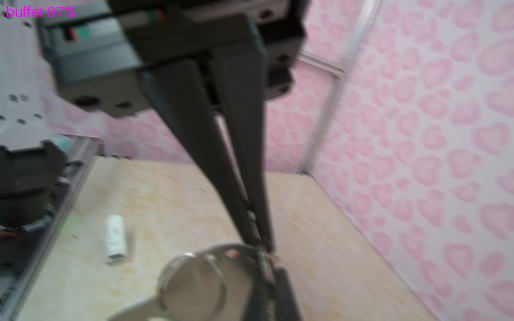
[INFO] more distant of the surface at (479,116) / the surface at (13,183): The surface at (479,116)
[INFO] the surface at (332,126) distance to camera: 34.0 in
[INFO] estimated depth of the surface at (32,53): 12.1 in
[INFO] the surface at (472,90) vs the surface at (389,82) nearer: The surface at (472,90)
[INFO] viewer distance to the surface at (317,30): 28.6 in
